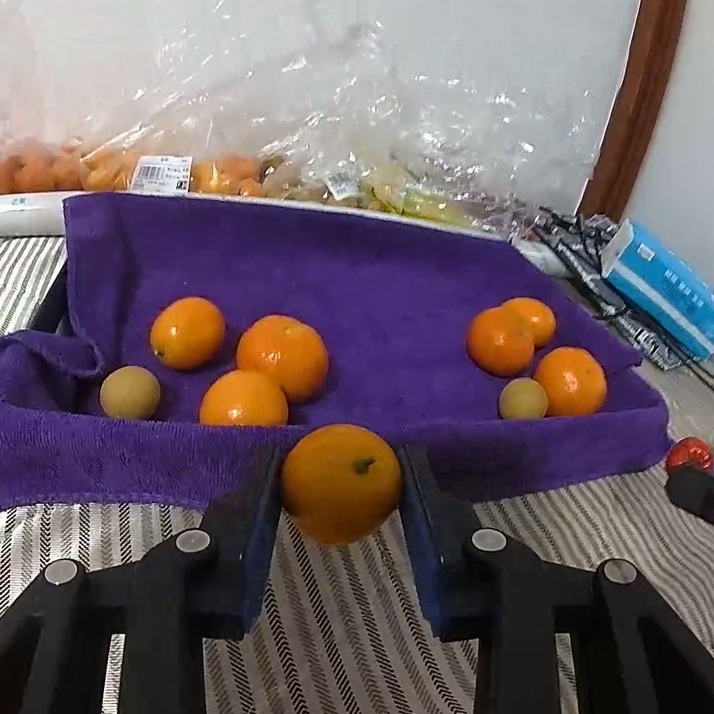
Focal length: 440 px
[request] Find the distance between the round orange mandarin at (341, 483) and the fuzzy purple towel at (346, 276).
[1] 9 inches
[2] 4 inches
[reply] [1] 9 inches
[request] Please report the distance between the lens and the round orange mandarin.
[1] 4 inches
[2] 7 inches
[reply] [1] 4 inches
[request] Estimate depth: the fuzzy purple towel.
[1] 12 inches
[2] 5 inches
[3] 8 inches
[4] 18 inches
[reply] [1] 12 inches
